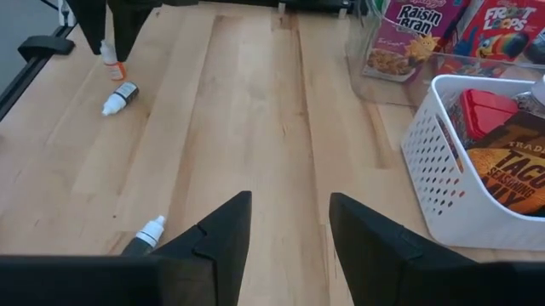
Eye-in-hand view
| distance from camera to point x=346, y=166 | 0.296 metres |
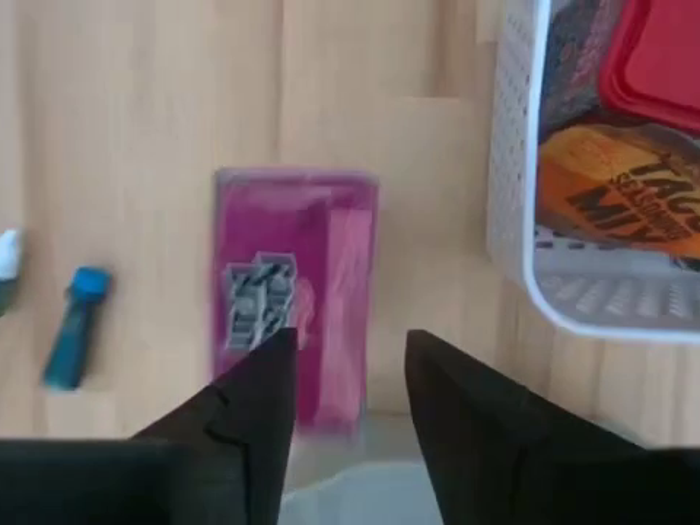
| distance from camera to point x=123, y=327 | 0.247 metres |
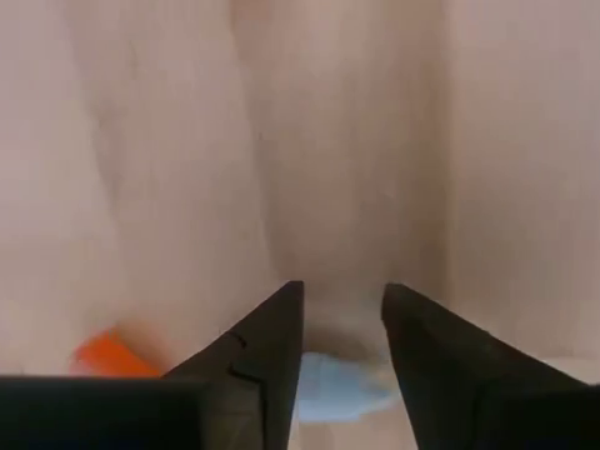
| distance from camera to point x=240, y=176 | 0.105 metres |
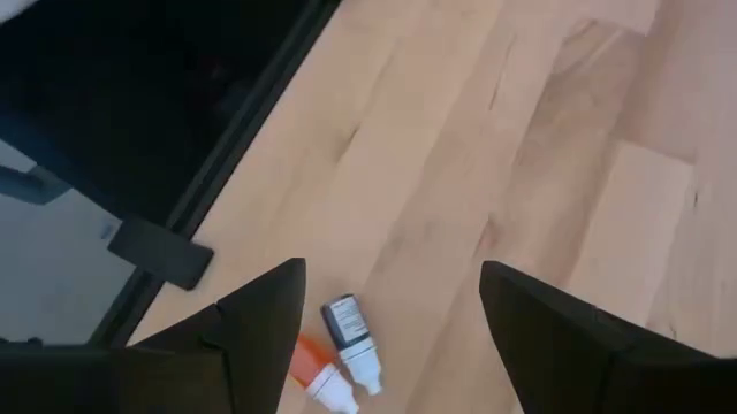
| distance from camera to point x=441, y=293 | 0.200 metres |
